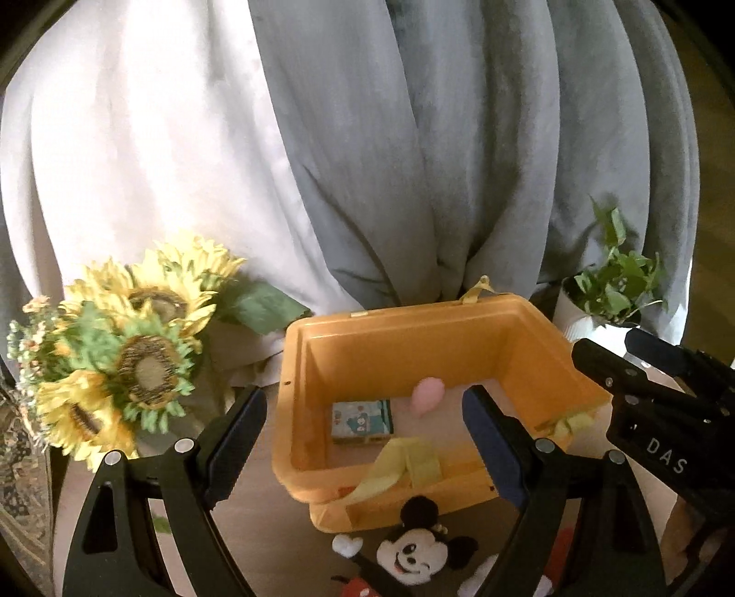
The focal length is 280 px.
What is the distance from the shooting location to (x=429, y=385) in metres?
0.301

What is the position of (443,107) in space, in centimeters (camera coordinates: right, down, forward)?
(8.2, -21.3, 23.0)

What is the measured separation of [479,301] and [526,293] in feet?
0.401

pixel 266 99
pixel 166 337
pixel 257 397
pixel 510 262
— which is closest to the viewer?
pixel 257 397

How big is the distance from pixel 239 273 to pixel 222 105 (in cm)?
19.3

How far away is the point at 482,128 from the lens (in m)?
0.271

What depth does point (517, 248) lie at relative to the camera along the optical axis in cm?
31.4

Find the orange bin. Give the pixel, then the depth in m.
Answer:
[528,348], 0.294 m

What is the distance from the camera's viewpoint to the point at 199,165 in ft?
0.718

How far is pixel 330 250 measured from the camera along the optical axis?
0.387 meters

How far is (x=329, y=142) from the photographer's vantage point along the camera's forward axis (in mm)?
255

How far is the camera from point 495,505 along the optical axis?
0.227 meters

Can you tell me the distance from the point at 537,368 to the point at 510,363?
0.196ft

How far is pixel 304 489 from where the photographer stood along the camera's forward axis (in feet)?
0.492

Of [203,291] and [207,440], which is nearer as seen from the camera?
[207,440]

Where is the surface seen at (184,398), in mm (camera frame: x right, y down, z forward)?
(-148, 72, 190)

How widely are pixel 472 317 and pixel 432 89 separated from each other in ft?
0.851

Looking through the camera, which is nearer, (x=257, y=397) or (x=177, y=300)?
(x=257, y=397)
